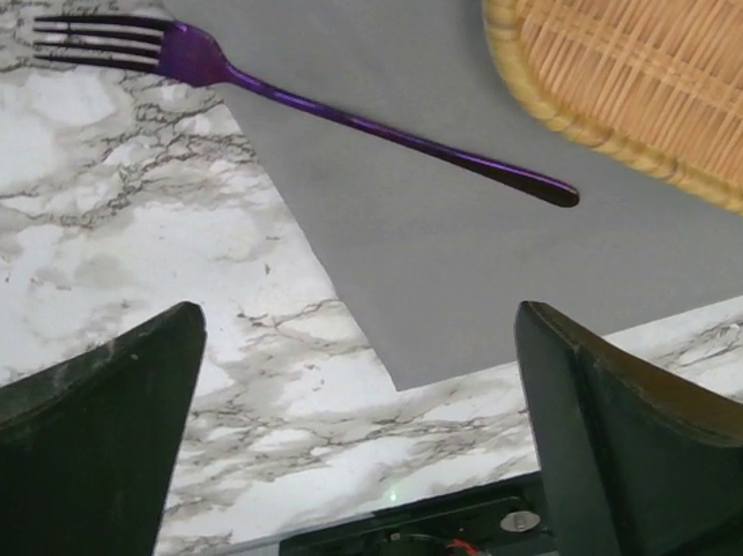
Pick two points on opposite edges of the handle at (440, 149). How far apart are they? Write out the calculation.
Actual size ≈ 15.8 cm
Endpoints: (228, 71), (578, 200)
Apparent size = √((578 − 228)² + (200 − 71)²) = 373 px
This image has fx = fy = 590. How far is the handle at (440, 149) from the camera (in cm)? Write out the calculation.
Depth = focal length × actual size / apparent size = 590 × 15.8 / 373 = 25.0 cm
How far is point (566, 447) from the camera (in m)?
0.110
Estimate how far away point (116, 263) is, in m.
0.280
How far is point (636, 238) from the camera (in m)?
0.281
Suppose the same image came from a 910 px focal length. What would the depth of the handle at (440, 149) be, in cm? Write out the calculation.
Depth = focal length × actual size / apparent size = 910 × 15.8 / 373 = 38.5 cm
